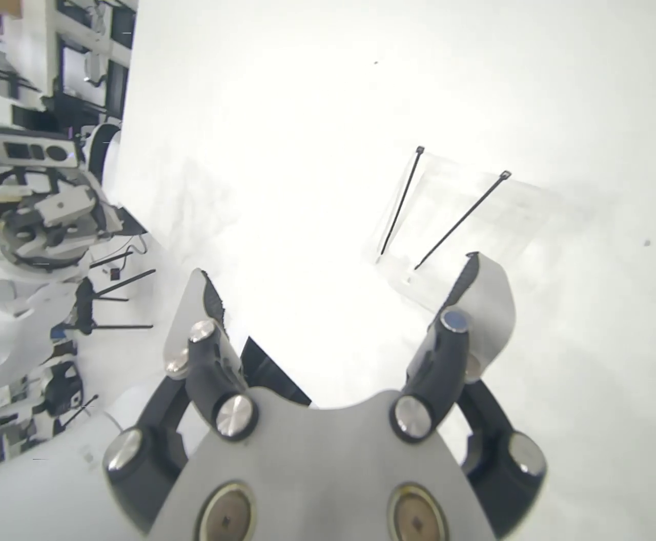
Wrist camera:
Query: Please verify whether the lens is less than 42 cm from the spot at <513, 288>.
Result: Yes
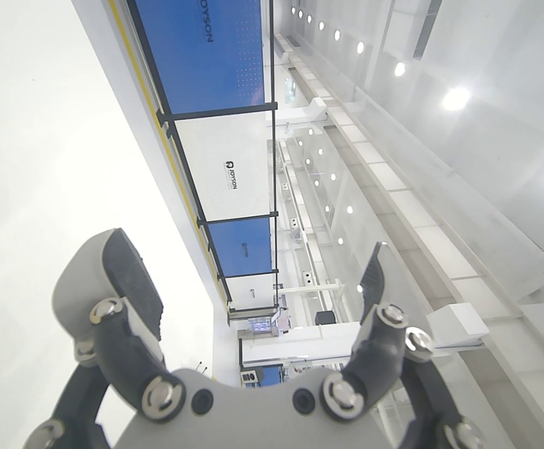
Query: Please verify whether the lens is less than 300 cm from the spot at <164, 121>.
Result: Yes
